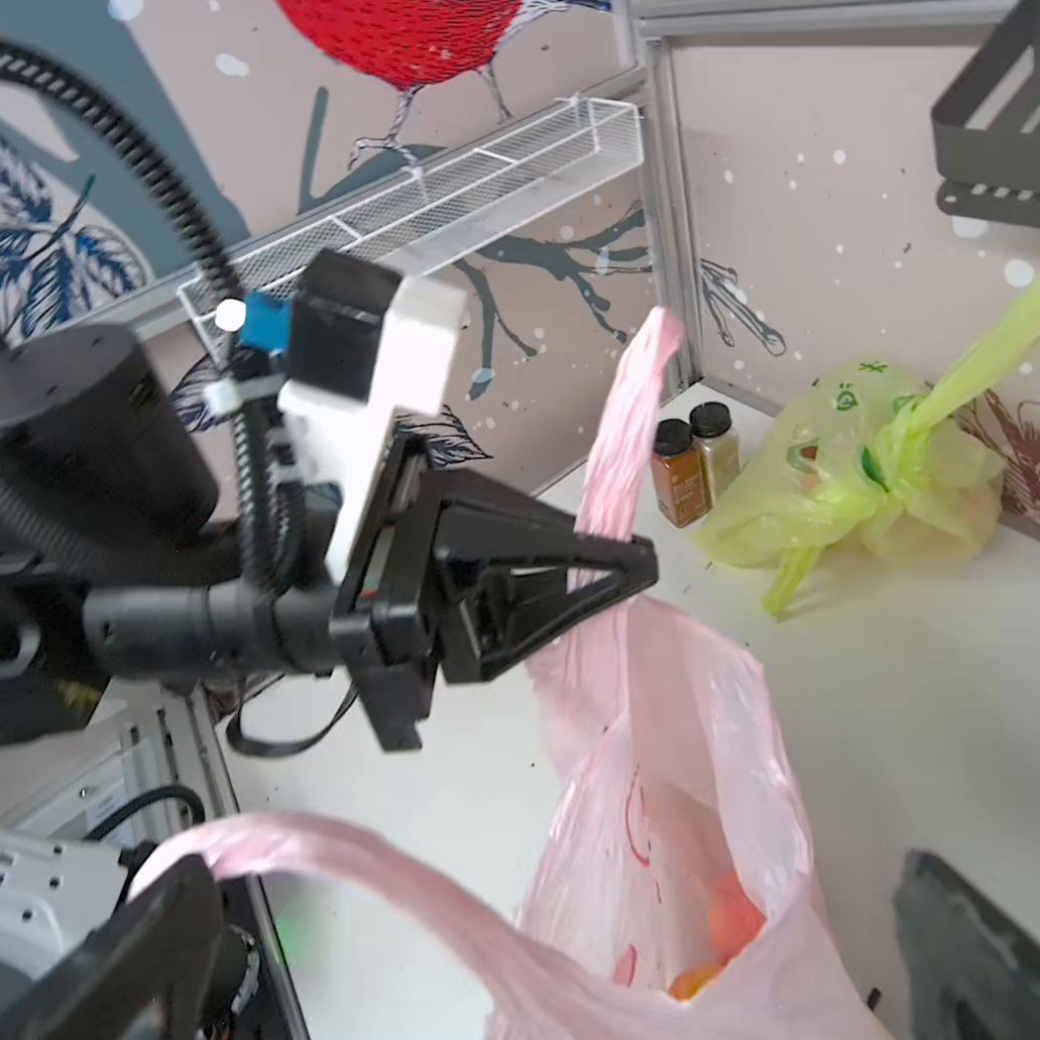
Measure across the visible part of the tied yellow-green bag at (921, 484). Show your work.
Actual size ≈ 16.1 cm
Edge pixels: (863, 359), (954, 555)
Apparent size = √((954 − 863)² + (555 − 359)²) = 216 px
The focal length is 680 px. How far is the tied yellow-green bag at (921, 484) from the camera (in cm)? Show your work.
Depth = focal length × actual size ÷ apparent size = 680 × 16.1 ÷ 216 = 50.7 cm
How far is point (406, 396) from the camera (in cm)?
19.2
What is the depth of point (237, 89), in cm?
56.9
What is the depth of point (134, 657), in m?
0.244
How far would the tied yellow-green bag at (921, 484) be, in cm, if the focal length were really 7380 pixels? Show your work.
Depth = focal length × actual size ÷ apparent size = 7380 × 16.1 ÷ 216 = 550.1 cm
